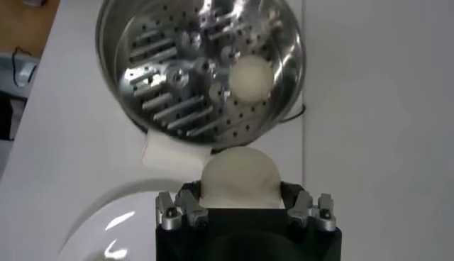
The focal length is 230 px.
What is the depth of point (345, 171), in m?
0.57
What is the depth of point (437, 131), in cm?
66.5
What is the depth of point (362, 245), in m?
0.54
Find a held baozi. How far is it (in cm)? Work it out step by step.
Pixel: (239, 176)
Edges: (201, 177), (280, 178)
Apparent size = sqrt((280 - 201)^2 + (178 - 177)^2) = 79 px
True size ≈ 7.9 cm
Distance from the camera = focal length * true size / apparent size = 230 * 7.9 / 79 = 23.0 cm
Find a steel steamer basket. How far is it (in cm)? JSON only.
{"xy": [198, 68], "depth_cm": 39.4}
